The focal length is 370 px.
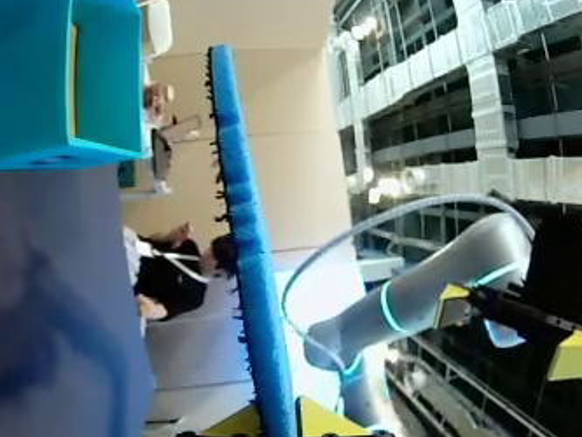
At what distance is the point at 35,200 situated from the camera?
449 mm

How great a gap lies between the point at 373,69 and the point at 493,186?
3370mm

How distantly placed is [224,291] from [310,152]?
1.10 meters

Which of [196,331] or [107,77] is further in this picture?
[196,331]

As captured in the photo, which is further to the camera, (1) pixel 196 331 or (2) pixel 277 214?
(2) pixel 277 214

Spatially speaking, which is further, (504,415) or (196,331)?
(504,415)

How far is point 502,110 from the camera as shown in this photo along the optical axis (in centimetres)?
390.7

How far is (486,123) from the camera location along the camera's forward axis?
419.1cm

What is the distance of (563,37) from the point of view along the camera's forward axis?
3.00 meters

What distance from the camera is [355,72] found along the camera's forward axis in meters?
6.71

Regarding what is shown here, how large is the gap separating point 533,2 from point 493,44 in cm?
83.5

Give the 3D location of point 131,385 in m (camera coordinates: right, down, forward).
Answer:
(-0.398, 0.406, 0.789)

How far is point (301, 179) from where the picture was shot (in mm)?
2520

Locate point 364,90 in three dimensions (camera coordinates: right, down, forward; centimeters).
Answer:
(138.8, -247.4, 668.9)

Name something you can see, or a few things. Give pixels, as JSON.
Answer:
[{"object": "insole", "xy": [256, 317]}]

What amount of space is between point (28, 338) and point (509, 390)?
19.662 feet

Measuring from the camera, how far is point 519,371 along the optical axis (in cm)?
430.5

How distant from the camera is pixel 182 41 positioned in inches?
93.24
